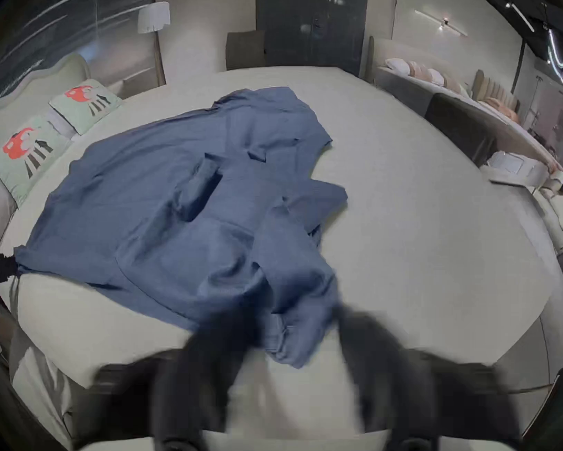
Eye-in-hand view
Prompt: In the actual world, the point at (384,238) is how far from the point at (412,217) in millimetres? A rough figure will do.
Response: 56 mm.

Prompt: Nearer to camera: the point at (341,112), or the point at (360,66)?
Response: The point at (341,112).

Prompt: Depth estimate for the point at (396,233), please. [millimetres] A rough figure will do.
Response: 177 mm.

Prompt: Estimate the distance between the camera and the point at (287,165). [millimetres] A rough figure will do.
Response: 247 mm.

Prompt: Where along the depth axis is the point at (211,199), counting from the camera in millimetres? A rough figure will do.
Response: 208 mm.

Prompt: Camera distance of the point at (384,238) in millimetres? A rough figure will do.
Response: 174 mm.

